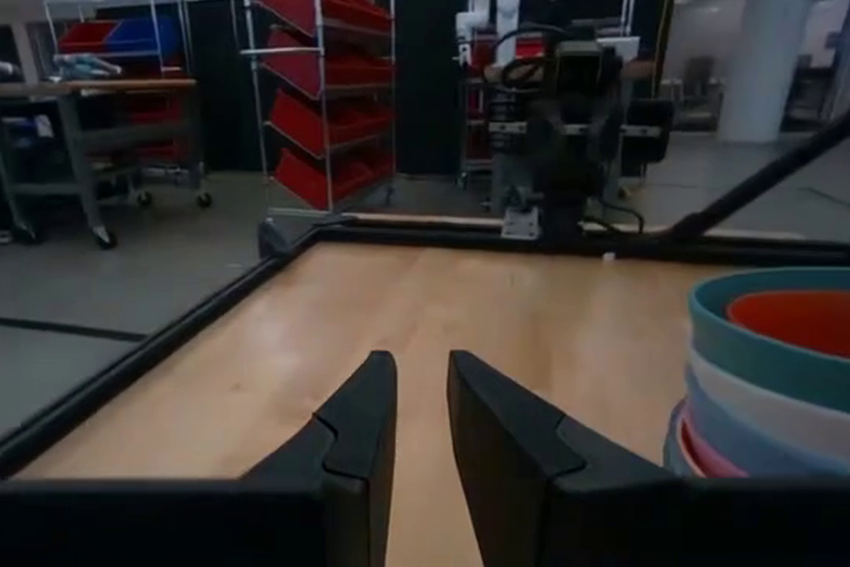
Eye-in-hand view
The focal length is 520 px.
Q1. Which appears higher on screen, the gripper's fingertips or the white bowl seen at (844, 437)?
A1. the gripper's fingertips

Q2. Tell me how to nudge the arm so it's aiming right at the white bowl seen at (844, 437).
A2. right: 13.5 cm; down: 4.4 cm

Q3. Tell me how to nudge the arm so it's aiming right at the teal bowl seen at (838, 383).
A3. right: 13.3 cm; down: 2.8 cm

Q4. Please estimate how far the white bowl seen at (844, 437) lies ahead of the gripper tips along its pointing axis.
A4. 3.7 cm

